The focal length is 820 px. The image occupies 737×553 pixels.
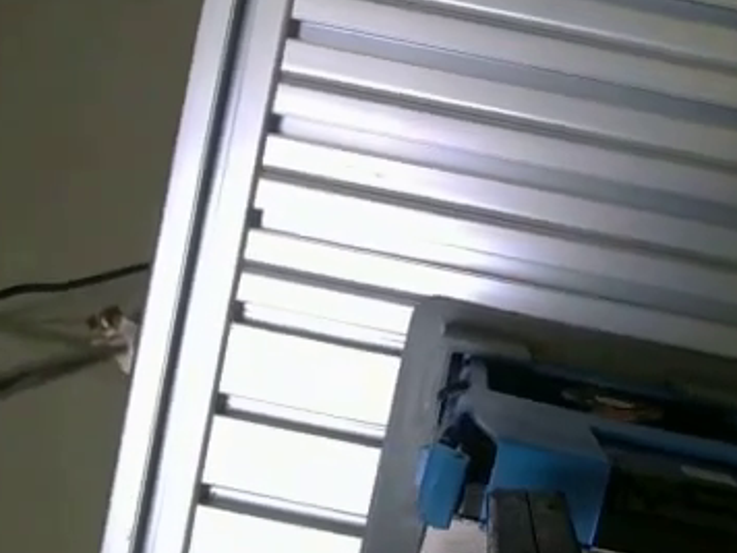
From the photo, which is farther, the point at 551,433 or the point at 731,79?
the point at 731,79

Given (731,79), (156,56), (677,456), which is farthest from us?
(156,56)

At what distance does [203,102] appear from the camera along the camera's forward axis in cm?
34.2

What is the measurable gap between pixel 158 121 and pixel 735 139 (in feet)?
3.149

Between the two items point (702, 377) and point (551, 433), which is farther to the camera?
point (702, 377)

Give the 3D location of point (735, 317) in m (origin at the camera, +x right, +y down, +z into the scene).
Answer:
(0.150, 0.017, 0.319)

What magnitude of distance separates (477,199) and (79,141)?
942 mm

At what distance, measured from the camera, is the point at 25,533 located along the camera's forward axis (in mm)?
1180

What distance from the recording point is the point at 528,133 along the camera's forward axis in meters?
0.327

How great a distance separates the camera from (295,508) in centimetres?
34.4

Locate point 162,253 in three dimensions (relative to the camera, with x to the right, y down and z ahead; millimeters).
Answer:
(-83, -9, 345)

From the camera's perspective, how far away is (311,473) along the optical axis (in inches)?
13.46

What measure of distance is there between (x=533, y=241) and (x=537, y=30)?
0.281ft

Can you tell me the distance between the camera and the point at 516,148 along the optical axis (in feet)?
1.075

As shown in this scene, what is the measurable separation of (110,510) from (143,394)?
1.88 inches

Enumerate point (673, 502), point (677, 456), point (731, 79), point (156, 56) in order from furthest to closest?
1. point (156, 56)
2. point (731, 79)
3. point (677, 456)
4. point (673, 502)

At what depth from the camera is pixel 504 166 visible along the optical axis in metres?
0.329

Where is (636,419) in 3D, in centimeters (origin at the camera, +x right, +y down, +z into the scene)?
(8.5, 4.5, 25.2)

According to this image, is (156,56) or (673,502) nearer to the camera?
(673,502)

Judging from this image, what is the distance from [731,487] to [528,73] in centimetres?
19.6

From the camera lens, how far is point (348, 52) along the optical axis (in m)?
0.335

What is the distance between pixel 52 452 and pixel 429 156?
3.277 ft

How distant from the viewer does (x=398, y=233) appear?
335 mm
